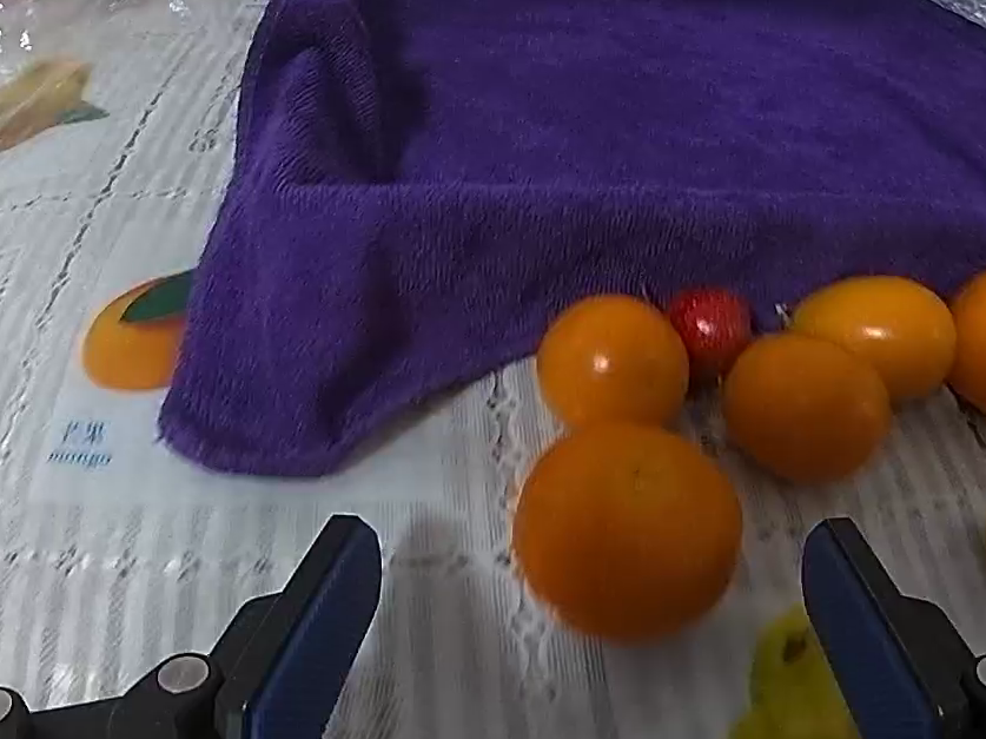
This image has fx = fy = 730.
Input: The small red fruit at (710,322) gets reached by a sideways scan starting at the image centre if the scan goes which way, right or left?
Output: right
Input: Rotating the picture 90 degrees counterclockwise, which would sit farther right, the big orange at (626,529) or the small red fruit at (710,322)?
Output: the big orange
